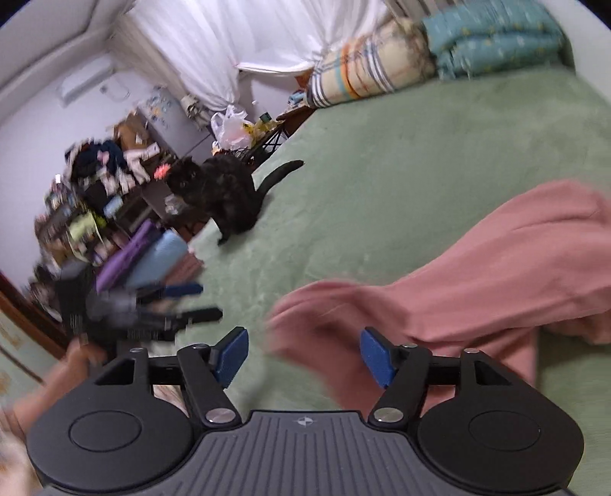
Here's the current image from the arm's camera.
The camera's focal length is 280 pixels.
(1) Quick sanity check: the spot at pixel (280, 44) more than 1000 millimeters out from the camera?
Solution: yes
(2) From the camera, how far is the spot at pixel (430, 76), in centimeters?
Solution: 101.9 centimeters
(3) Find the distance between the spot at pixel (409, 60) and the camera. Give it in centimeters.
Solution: 96.9 centimeters
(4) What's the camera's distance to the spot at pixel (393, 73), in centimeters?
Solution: 104.1 centimeters
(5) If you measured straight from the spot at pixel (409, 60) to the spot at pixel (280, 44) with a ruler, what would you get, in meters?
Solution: 1.213 meters
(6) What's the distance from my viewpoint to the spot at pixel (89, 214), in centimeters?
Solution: 213.7 centimeters
